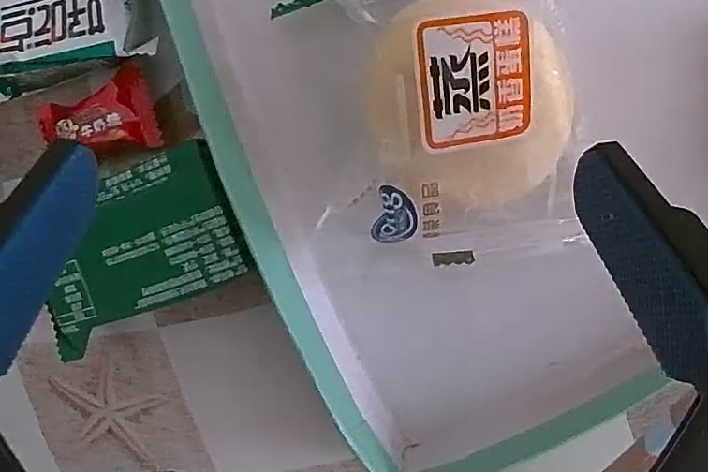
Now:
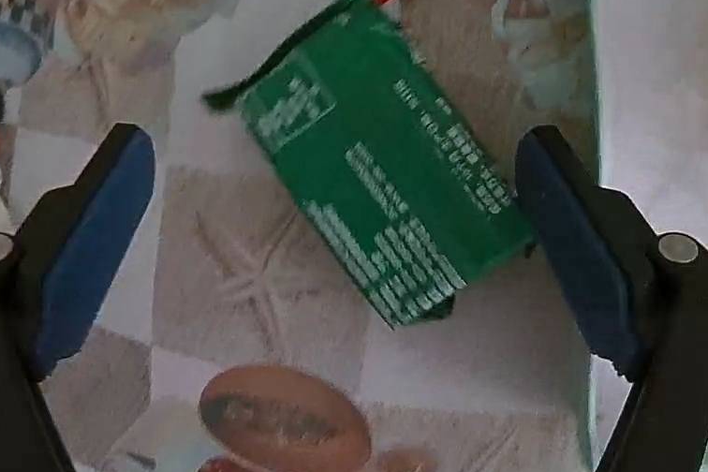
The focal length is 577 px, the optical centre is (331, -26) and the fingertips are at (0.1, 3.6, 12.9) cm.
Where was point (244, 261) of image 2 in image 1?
[92, 403]
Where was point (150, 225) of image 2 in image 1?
[22, 395]
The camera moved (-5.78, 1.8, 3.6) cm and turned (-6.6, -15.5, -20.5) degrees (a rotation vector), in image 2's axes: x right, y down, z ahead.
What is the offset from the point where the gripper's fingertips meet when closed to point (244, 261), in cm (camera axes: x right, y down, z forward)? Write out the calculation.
In image 1: (92, 403)
Lens distortion: too large to triangulate
Estimated depth ≈ 14.6 cm
Right of the camera ≈ -2.4 cm
Down from the camera ≈ 8.0 cm
From the fingertips = (right, down, depth) - fingertips = (-2.4, 8.0, 14.6) - (0.1, 3.6, 12.9) = (-2.5, 4.4, 1.7) cm
Between the fingers? no
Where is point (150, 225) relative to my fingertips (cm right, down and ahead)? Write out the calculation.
In image 1: (22, 395)
Lens distortion: too large to triangulate
Estimated depth ≈ 15.7 cm
Right of the camera ≈ -5.5 cm
Down from the camera ≈ 7.6 cm
From the fingertips = (right, down, depth) - fingertips = (-5.5, 7.6, 15.7) - (0.1, 3.6, 12.9) = (-5.6, 4.0, 2.8) cm
Between the fingers? no
